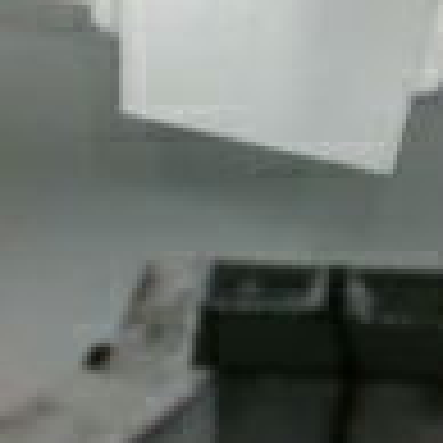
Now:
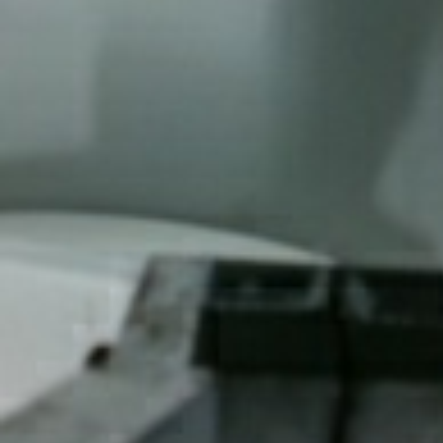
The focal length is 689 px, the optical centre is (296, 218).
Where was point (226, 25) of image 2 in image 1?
out of view
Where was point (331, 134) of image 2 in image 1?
out of view
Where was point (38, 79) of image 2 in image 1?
out of view
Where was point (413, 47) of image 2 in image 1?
out of view
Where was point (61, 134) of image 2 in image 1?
out of view
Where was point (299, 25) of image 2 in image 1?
out of view
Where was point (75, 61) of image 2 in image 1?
out of view
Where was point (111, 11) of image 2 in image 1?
out of view
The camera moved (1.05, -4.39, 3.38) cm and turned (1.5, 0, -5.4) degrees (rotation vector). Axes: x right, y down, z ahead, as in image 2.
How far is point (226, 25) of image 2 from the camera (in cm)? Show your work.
In image 1: out of view, so can't triangulate
Depth by eye ~ 7.2 cm
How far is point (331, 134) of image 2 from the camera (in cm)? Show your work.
In image 1: out of view, so can't triangulate
Depth by eye ~ 7.7 cm
